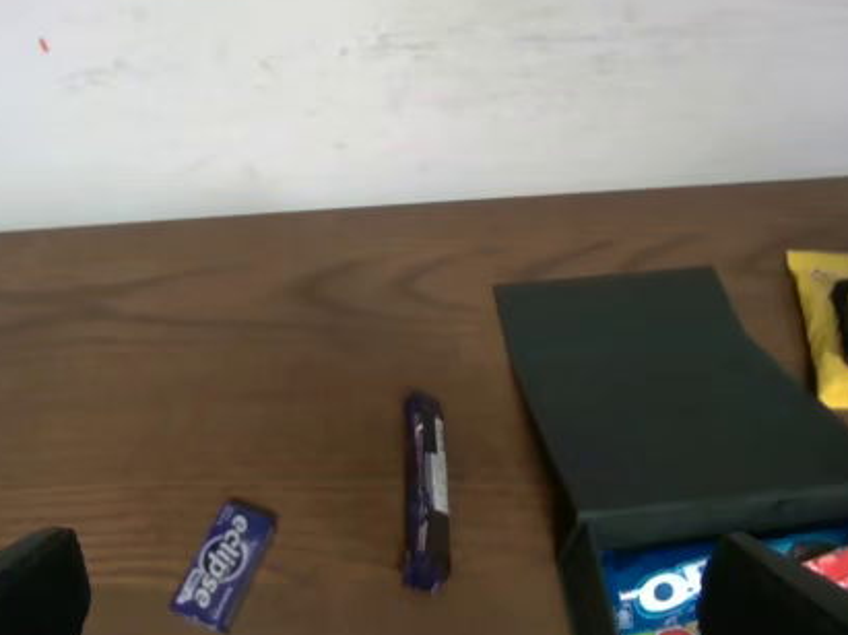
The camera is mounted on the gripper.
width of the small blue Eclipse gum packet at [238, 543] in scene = 4.0 cm
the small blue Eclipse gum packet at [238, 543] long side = 7.9 cm
